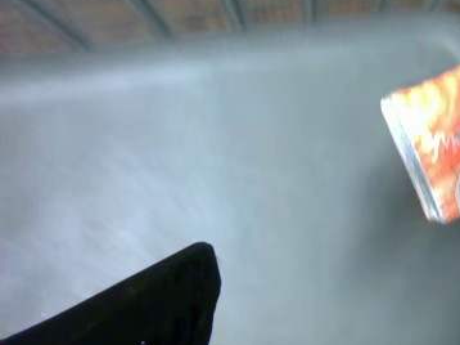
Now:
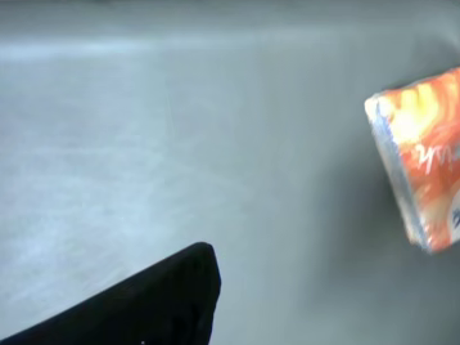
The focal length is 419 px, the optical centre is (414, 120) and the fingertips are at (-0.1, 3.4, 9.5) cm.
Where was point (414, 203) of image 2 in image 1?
[427, 183]
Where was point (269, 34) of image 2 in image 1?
[299, 56]
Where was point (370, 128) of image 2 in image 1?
[386, 124]
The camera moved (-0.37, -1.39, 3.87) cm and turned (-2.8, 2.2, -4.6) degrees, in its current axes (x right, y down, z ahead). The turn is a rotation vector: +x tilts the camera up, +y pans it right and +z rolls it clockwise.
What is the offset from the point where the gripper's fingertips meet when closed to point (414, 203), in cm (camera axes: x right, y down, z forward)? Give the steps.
Match in image 1: (427, 183)
Lens distortion: small
With the camera's turn undone = (427, 183) rotated by (2.8, -2.2, 4.6) degrees = (407, 162)
Shift in y = 162 - 203 = -41 px
Pixels from centre = 162 - 120 = 42 px
Depth = (focal length · move down - pixels from centre · move ahead) / shift = (419 · (-1.39) - 42 · 3.87) / (-41) = (-582.41 - 162.54) / (-41) = -744.95 / (-41) = 18.2 cm
Right of the camera = (x - centre x) · depth / focal length = (414 - 414) · 18.2 / 419 = 0.0 cm
Down from the camera = (y - centre y) · depth / focal length = (203 - 120) · 18.2 / 419 = 3.6 cm
Offset = (right, down, depth) - fingertips = (0.0, 3.6, 18.2) - (-0.1, 3.4, 9.5) = (0.1, 0.2, 8.7) cm
Between the fingers? no
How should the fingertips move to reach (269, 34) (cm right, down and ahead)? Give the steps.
Match in image 1: (299, 56)
Lens distortion: small
With the camera's turn undone = (299, 56) rotated by (2.8, -2.2, 4.6) degrees = (287, 24)
Shift in x = 287 - 269 = 18 px
Pixels from centre = 287 - 414 = -127 px
Depth = (focal length · move right - pixels from centre · move ahead) / shift = (419 · (-0.37) - (-127) · 3.87) / 18 = (-155.03 - (-491.49)) / 18 = 336.46 / 18 = 18.7 cm
Right of the camera = (x - centre x) · depth / focal length = (269 - 414) · 18.7 / 419 = -6.5 cm
Down from the camera = (y - centre y) · depth / focal length = (34 - 120) · 18.7 / 419 = -3.8 cm
Offset = (right, down, depth) - fingertips = (-6.5, -3.8, 18.7) - (-0.1, 3.4, 9.5) = (-6.4, -7.2, 9.2) cm
Between the fingers? no
